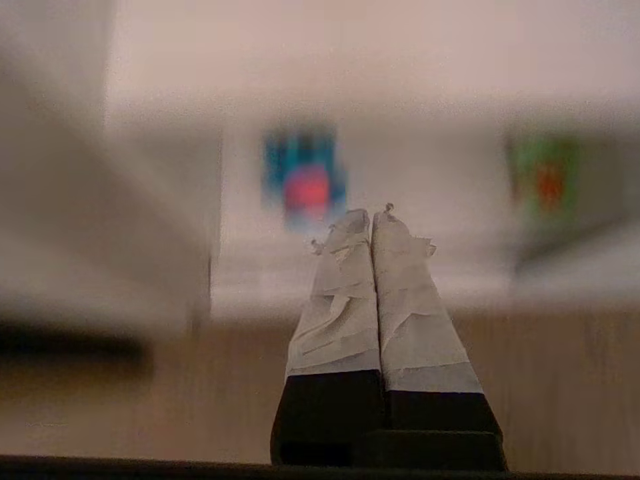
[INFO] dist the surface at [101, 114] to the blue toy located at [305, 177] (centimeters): 45.9
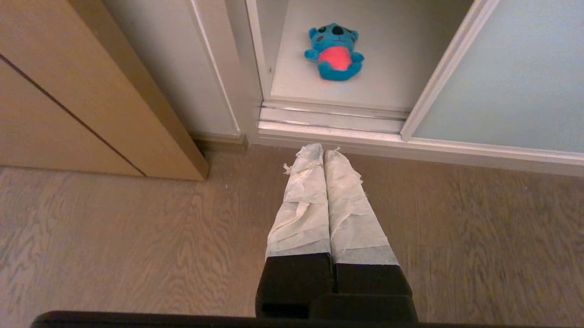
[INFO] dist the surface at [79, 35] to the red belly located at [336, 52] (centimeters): 56.9
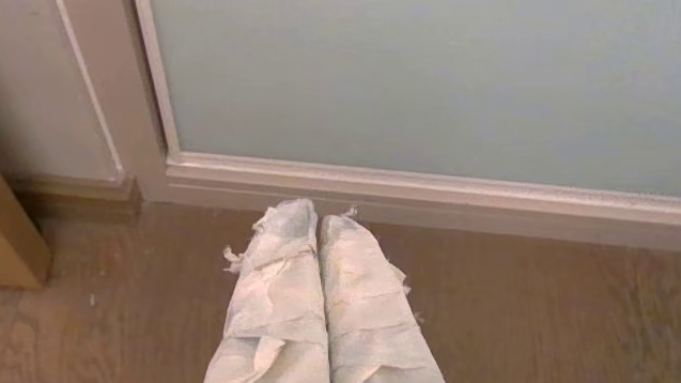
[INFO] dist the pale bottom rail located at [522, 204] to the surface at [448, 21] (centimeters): 26.2
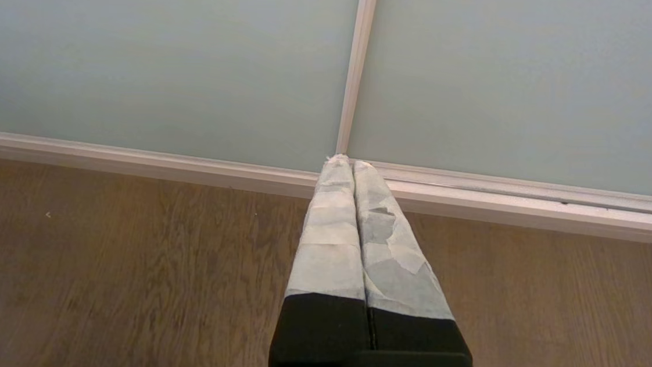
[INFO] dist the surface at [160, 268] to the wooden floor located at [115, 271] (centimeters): 8.0
